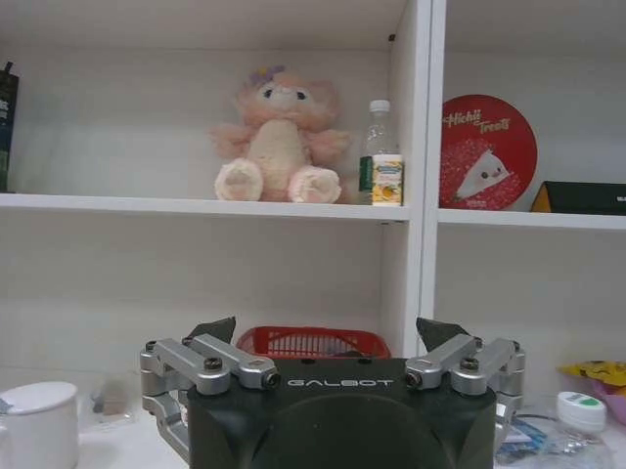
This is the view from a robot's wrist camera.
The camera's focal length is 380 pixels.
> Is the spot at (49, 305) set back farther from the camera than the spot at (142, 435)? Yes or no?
yes
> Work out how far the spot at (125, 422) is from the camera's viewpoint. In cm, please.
around 58.0 centimetres
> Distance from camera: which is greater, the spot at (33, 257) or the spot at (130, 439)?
the spot at (33, 257)
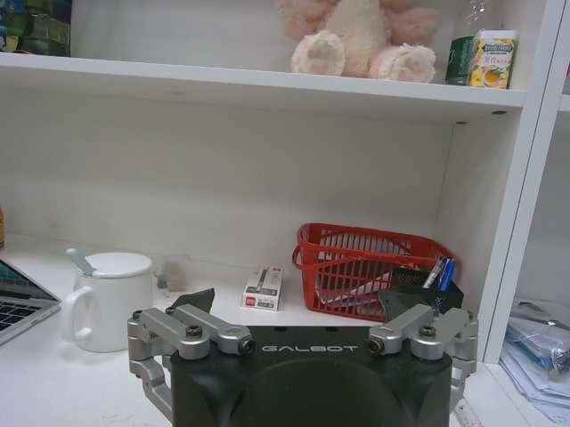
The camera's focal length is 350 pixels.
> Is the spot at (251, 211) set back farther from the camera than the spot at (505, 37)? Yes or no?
yes
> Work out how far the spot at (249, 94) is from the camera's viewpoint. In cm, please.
around 51.6 centimetres
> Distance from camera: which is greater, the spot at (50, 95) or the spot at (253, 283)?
the spot at (50, 95)
